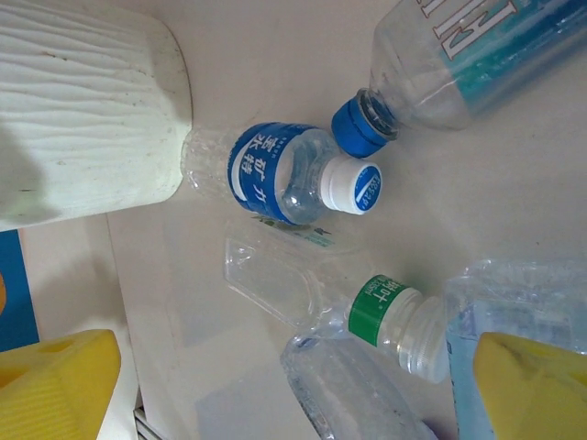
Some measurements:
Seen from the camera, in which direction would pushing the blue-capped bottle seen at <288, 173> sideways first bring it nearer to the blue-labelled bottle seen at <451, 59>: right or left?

right

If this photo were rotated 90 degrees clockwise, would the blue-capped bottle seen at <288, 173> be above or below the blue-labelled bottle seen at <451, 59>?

above

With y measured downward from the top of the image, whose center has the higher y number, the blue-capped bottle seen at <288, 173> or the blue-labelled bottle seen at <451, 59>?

the blue-capped bottle

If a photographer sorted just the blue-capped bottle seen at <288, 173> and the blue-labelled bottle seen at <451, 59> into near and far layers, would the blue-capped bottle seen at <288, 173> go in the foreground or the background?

the background

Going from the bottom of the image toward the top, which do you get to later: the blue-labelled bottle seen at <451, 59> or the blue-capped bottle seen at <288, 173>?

the blue-labelled bottle

